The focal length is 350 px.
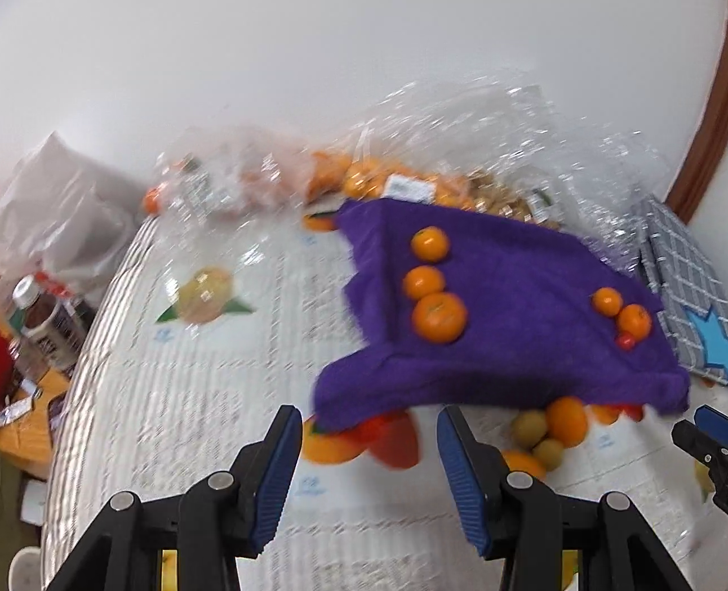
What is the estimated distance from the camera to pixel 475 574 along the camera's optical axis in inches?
6.00

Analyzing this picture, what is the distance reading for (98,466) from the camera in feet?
0.549

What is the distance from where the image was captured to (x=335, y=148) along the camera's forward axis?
414mm

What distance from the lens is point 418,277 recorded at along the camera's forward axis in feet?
0.943

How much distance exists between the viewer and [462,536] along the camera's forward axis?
0.564 ft

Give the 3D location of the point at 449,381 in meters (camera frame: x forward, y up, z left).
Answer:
(0.225, -0.058, -0.058)

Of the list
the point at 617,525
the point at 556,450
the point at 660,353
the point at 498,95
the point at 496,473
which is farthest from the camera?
the point at 498,95

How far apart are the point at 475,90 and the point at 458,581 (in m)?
0.515

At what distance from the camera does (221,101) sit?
39.0 cm

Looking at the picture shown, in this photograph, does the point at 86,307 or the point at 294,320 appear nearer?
the point at 294,320

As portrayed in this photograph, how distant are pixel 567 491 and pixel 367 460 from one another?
15.5 centimetres

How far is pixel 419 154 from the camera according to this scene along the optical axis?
409mm

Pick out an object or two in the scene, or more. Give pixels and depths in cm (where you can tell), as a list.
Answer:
- blue star [717, 341]
- purple towel [516, 285]: 33.6 cm
- white bag [54, 218]
- small red fruit [626, 340]: 28.1 cm

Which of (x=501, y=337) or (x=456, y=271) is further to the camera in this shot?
(x=456, y=271)

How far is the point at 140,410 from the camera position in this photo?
0.671ft

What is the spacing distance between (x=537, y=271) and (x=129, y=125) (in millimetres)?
586

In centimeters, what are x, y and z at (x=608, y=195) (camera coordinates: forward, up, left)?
(35.4, 13.7, -31.3)

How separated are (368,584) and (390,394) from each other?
0.125 metres
